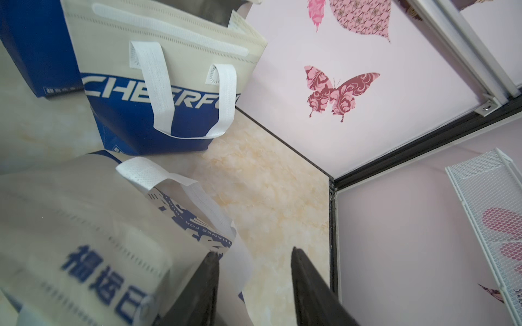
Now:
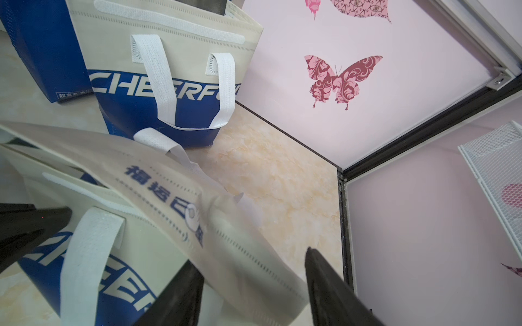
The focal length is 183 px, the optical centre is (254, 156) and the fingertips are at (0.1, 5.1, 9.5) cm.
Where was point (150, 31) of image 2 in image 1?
[151, 38]
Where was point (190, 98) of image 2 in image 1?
[188, 106]
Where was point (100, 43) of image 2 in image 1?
[96, 46]
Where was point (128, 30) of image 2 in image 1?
[127, 36]
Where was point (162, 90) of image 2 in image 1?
[160, 99]
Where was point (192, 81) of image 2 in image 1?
[191, 89]
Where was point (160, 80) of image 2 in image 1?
[159, 89]
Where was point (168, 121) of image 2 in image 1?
[164, 130]
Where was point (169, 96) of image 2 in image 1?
[167, 105]
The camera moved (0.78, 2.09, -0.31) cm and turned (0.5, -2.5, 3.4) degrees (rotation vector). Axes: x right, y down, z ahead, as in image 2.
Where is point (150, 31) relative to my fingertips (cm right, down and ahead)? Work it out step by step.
Match in image 1: (151, 38)
Lens distortion: small
Without the rotation = (151, 38) rotated by (-0.5, 2.5, -3.4) degrees = (155, 49)
Parallax in y = 49 - 31 = 18 px
Pixels from centre = 49 - 156 = -107 px
Depth = (focal length × move down - pixels from centre × move ahead) / parallax = (183 × 2.09 - (-107) × (-0.31)) / 18 = (382.47 - 33.17) / 18 = 349.3 / 18 = 19.4 cm
Right of the camera ≈ -11.0 cm
Down from the camera ≈ -12.4 cm
Offset = (right, down, depth) - fingertips = (-11.0, -12.4, 19.4) - (0.1, 5.1, 9.5) = (-11.1, -17.5, 9.9) cm
Between the fingers? no
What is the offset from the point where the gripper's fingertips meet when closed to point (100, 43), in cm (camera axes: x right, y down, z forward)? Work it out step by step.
Match in image 1: (96, 46)
Lens distortion: small
Without the rotation = (96, 46) rotated by (-0.5, 2.5, -3.4) degrees = (104, 61)
Parallax in y = 61 - 43 = 18 px
Pixels from centre = 61 - 156 = -95 px
Depth = (focal length × move down - pixels from centre × move ahead) / parallax = (183 × 2.09 - (-95) × (-0.31)) / 18 = (382.47 - 29.45) / 18 = 353.02 / 18 = 19.6 cm
Right of the camera ≈ -16.5 cm
Down from the camera ≈ -11.4 cm
Offset = (right, down, depth) - fingertips = (-16.5, -11.4, 19.6) - (0.1, 5.1, 9.5) = (-16.6, -16.5, 10.1) cm
Between the fingers? no
